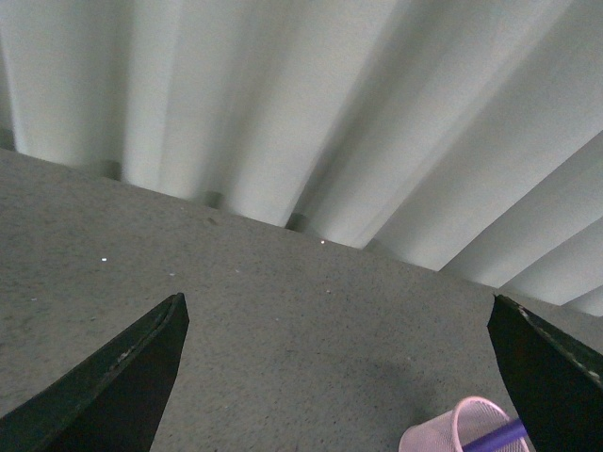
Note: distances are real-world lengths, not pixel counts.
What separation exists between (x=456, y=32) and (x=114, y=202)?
0.456 meters

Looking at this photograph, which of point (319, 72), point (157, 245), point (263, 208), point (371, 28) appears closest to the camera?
point (371, 28)

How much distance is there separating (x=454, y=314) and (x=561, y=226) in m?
0.215

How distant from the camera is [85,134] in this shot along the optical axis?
0.474 m

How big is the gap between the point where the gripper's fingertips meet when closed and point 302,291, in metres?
0.427

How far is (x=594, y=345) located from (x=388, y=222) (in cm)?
49.9

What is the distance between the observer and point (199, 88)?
16.38 inches

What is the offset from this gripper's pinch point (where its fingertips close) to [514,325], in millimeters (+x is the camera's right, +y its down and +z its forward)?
(42, 1, -13)

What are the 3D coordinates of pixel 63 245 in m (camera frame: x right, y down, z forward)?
(-0.273, 0.016, 0.428)

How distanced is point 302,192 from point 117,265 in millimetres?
255

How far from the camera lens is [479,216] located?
22.17 inches

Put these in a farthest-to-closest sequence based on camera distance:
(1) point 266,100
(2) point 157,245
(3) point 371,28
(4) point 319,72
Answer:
(2) point 157,245 > (1) point 266,100 > (4) point 319,72 > (3) point 371,28

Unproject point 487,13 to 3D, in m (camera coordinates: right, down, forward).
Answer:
(0.184, -0.216, 0.368)

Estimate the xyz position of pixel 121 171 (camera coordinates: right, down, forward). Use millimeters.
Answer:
(-255, -85, 530)

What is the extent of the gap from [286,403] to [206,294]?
0.158 m

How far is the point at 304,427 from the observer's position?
396mm

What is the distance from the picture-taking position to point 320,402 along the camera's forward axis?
0.423 meters

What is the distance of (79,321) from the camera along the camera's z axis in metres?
0.380

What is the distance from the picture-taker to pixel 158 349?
0.083 meters

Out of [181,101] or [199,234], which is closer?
[181,101]

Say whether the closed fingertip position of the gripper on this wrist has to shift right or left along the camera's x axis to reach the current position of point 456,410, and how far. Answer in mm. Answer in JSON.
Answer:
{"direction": "right", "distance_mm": 148}

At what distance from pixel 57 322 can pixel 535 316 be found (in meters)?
0.417

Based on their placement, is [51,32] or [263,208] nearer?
[51,32]

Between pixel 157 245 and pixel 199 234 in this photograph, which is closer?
pixel 157 245

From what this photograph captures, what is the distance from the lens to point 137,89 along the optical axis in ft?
1.446

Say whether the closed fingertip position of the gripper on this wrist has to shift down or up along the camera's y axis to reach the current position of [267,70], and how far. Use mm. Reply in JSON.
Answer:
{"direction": "up", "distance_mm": 199}

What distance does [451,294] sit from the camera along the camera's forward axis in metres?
0.650
